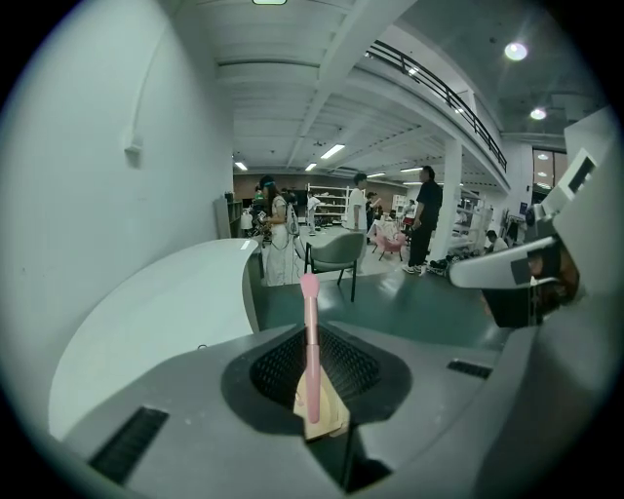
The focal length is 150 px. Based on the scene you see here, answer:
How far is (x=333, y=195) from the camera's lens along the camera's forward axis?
15.780ft

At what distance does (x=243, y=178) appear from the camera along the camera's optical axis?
469.5cm

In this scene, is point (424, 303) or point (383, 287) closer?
point (424, 303)

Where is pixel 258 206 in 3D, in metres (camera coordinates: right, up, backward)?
(-1.337, 1.203, -3.634)

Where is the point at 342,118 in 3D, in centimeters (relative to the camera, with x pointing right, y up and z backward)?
(61.1, 252.8, -218.1)

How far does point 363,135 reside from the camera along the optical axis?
2852 millimetres

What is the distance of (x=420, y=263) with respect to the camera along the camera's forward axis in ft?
6.930

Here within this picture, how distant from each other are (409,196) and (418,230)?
4040 mm

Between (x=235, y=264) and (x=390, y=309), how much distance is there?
1.501 meters

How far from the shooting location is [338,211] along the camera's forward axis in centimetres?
499.6

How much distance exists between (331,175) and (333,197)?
791 mm

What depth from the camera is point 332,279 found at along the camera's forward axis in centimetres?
205.6

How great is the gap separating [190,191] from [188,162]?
227 millimetres

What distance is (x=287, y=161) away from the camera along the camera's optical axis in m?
4.475

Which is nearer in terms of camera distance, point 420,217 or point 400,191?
point 420,217

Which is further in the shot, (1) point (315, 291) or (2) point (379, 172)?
(2) point (379, 172)

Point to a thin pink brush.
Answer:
(309, 330)

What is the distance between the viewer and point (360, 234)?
1102 mm
